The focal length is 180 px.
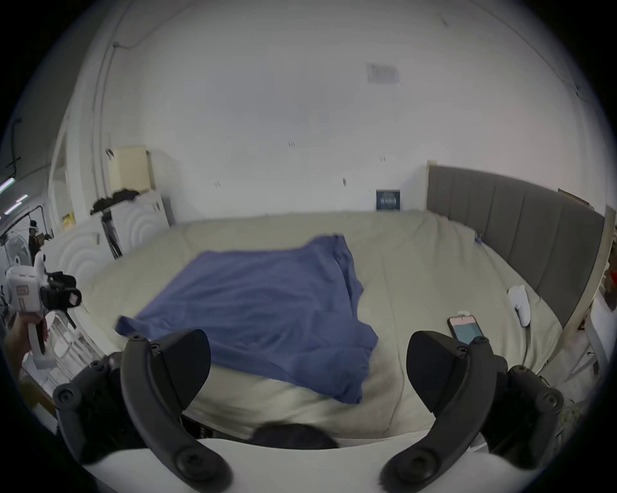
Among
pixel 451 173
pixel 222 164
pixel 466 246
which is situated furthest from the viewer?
pixel 222 164

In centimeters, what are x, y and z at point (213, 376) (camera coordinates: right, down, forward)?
(-17.4, 23.6, 24.7)

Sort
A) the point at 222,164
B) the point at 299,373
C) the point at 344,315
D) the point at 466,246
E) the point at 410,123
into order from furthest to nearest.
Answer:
the point at 222,164 > the point at 410,123 > the point at 466,246 > the point at 344,315 > the point at 299,373

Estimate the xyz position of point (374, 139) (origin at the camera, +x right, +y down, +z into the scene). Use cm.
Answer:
(43.8, -71.7, 103.2)

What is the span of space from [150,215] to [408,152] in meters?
2.081

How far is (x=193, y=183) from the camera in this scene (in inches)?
52.02

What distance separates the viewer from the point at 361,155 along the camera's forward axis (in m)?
1.096

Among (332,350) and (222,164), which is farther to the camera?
(222,164)

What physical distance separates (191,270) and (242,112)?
1161 millimetres

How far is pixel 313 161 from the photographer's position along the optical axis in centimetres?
115.8

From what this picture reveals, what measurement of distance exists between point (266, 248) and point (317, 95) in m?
1.070

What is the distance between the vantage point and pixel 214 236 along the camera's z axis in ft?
2.996

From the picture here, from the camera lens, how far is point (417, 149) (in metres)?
1.001

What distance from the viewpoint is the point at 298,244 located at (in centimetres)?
71.7

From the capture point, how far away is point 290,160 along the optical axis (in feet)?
3.845

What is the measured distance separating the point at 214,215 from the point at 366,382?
1574 mm

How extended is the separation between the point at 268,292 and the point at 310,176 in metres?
0.970

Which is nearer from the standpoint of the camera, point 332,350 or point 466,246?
point 332,350

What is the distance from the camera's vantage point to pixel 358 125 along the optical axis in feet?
3.303

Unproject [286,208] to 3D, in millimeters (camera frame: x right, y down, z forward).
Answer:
(-166, -283, 1321)

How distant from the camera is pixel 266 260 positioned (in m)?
0.610

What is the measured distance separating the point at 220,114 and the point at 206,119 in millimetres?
141

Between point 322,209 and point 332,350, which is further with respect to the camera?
point 322,209
